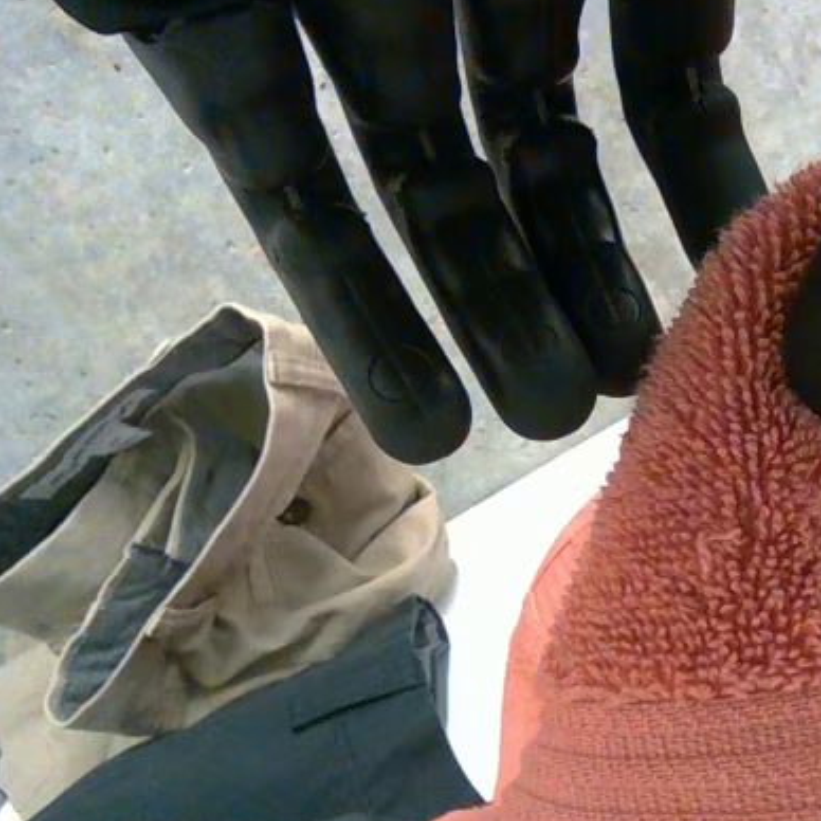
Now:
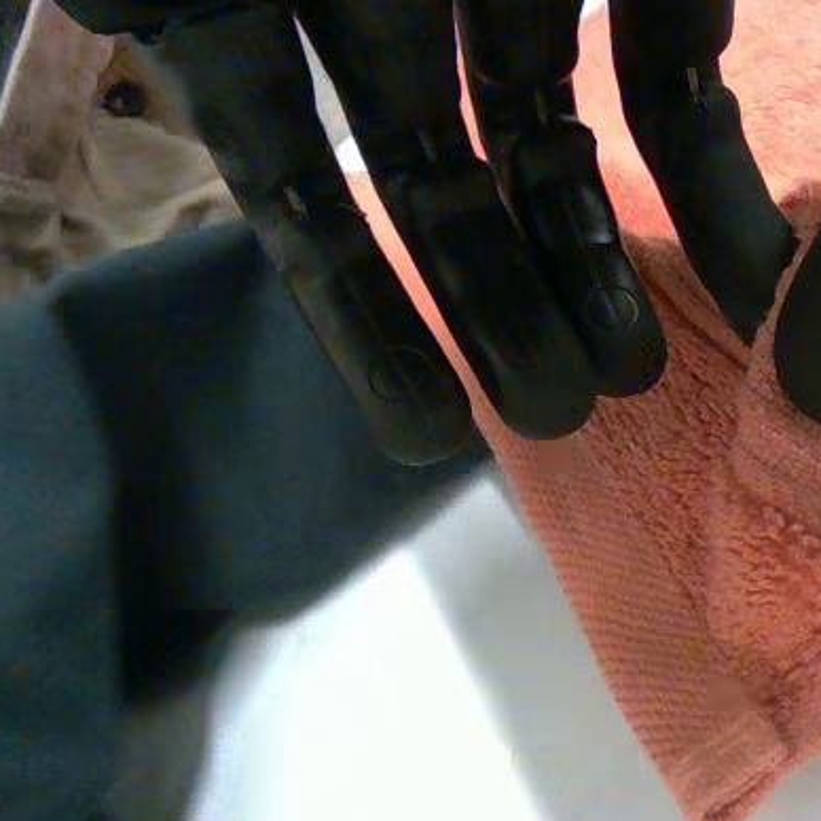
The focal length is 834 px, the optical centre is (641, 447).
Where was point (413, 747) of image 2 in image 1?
out of view
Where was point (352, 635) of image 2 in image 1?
out of view
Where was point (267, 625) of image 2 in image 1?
out of view
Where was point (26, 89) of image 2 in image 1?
[218, 547]
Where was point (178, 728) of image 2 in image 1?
out of view
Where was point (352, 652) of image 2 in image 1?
out of view
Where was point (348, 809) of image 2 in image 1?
out of view
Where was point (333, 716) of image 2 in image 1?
out of view
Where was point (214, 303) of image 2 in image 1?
out of view
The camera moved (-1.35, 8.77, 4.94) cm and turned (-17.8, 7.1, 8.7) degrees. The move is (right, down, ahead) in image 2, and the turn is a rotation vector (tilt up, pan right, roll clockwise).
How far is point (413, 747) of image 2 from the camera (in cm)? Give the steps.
Same point in image 1: out of view, so can't triangulate
Depth ≈ 17.7 cm
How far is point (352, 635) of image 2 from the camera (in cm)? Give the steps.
Same point in image 1: out of view, so can't triangulate
Depth ≈ 19.5 cm
